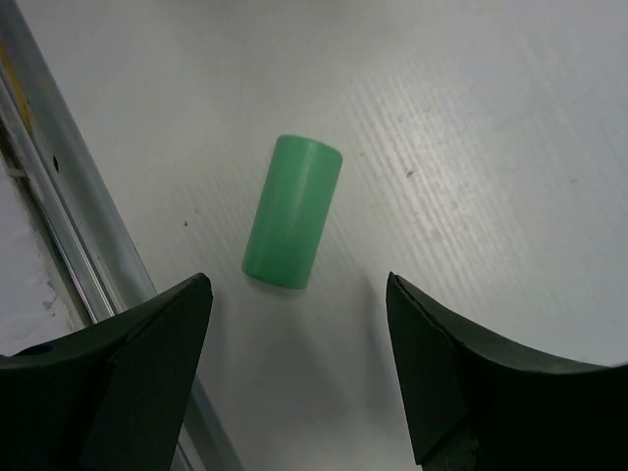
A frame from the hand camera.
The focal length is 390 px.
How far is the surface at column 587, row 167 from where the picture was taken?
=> 0.167 meters.
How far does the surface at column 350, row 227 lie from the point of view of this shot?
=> 0.177 meters.
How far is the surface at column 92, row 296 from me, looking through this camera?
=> 0.189 meters.
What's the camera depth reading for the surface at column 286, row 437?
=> 0.181 meters.
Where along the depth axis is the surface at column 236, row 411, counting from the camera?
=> 0.183 meters.
